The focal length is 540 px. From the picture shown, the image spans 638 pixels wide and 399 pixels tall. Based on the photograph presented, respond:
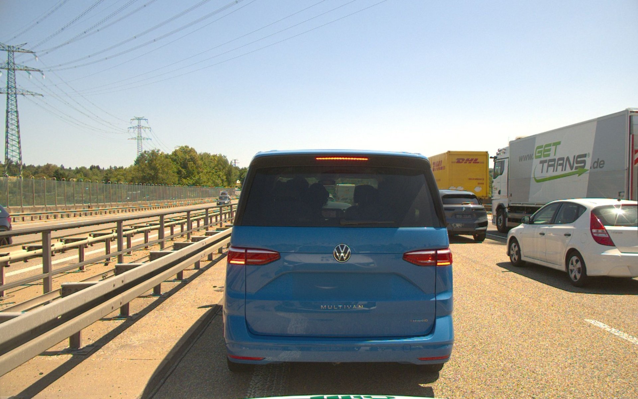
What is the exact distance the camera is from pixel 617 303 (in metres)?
7.78

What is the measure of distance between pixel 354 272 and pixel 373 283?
17 centimetres

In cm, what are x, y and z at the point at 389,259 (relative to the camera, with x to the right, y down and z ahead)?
(49, 46, 403)

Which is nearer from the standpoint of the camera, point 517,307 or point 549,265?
point 517,307

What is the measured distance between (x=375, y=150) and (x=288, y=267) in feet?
3.57

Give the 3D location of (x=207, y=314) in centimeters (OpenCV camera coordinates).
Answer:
(-143, 138, 657)

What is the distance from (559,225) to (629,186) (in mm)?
4857

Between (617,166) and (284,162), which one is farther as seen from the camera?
(617,166)

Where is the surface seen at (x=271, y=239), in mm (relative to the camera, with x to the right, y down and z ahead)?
(-398, 310, 4037)

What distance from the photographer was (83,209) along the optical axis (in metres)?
55.8

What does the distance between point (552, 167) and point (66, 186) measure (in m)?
47.3

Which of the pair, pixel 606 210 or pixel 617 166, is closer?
pixel 606 210

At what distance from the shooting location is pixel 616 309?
7.40 m

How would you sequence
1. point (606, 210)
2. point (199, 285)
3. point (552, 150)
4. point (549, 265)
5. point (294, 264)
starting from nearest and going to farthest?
point (294, 264) → point (199, 285) → point (606, 210) → point (549, 265) → point (552, 150)

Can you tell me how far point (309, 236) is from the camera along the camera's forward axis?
4.02 m

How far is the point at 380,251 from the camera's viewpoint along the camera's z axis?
4036mm

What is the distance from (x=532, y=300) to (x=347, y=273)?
4.99m

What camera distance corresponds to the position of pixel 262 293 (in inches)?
160

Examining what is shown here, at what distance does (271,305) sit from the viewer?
159 inches

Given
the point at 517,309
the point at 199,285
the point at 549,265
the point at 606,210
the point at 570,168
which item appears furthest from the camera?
the point at 570,168

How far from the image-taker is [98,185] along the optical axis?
198ft

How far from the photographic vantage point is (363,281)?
4.06 meters

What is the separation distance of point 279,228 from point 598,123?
46.3 ft
